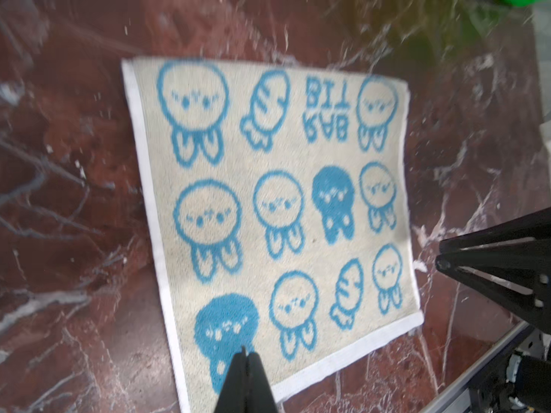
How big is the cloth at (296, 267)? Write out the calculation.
Physical size ≈ 25.9 cm
Opposite edges: (262, 64), (315, 381)
Apparent size = √((315 − 262)² + (381 − 64)²) = 321 px
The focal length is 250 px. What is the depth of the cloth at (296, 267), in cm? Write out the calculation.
Distance = focal length × physical size ÷ apparent size = 250 × 25.9 ÷ 321 = 20.2 cm
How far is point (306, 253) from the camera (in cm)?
22.0
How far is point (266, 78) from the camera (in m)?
0.21
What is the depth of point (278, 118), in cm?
21.2
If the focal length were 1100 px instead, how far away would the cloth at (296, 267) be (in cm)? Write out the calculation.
Distance = focal length × physical size ÷ apparent size = 1100 × 25.9 ÷ 321 = 88.8 cm
